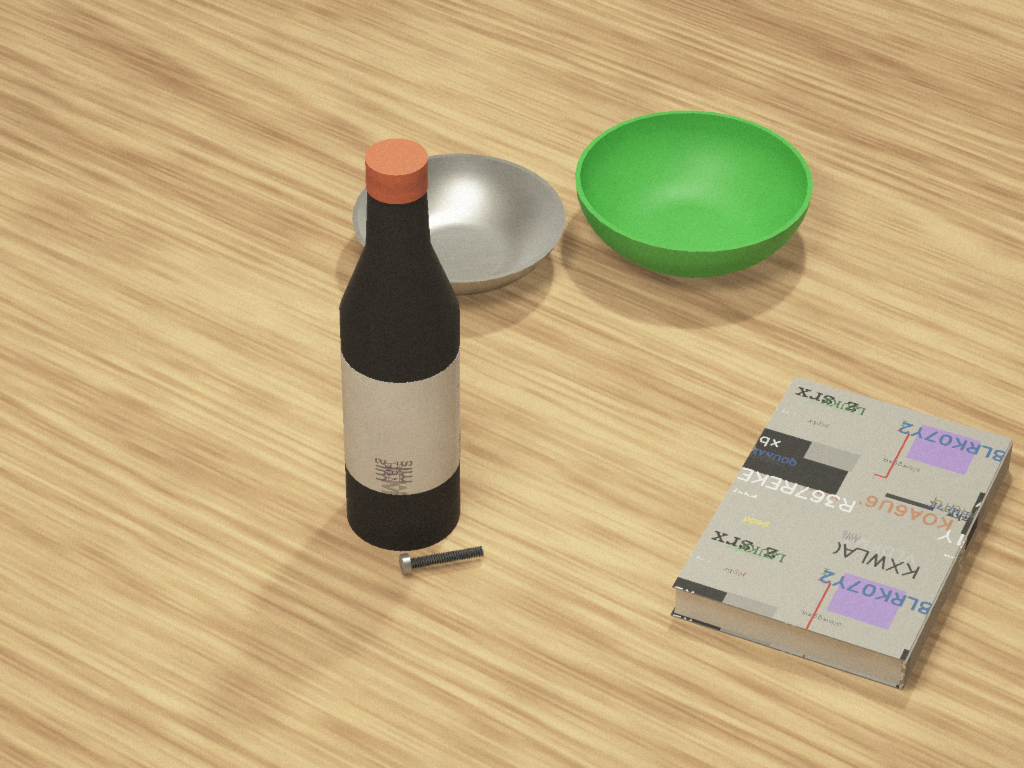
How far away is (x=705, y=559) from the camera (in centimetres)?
145.7

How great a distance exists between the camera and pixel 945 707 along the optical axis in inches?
55.47

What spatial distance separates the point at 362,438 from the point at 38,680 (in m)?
0.201

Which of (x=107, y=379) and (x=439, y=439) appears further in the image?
(x=107, y=379)

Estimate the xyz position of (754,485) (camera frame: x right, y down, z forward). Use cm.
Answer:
(12.7, 5.3, 150.0)

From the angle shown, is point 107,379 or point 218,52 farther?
point 218,52

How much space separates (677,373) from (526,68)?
1.023 feet

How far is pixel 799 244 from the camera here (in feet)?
5.549

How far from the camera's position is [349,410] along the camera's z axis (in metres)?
1.445

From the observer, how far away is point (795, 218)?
1.638 metres

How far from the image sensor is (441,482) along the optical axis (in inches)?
57.84

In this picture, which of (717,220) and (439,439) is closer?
(439,439)

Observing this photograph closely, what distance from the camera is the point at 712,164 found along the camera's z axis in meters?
1.723

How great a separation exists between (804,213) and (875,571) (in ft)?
0.901

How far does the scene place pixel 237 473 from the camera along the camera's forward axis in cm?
153.4

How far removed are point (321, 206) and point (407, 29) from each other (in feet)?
0.647

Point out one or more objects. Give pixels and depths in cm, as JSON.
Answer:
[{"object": "bowl", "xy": [693, 191], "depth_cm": 172.1}]

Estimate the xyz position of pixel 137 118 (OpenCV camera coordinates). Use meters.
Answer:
(-0.233, -0.165, 1.782)
